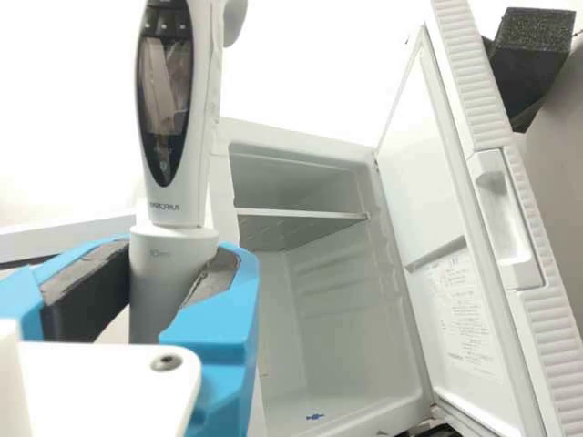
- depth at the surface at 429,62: 37.6 cm
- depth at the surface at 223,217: 46.6 cm
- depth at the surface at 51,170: 97.6 cm
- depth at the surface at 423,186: 47.1 cm
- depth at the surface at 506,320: 31.1 cm
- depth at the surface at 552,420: 26.9 cm
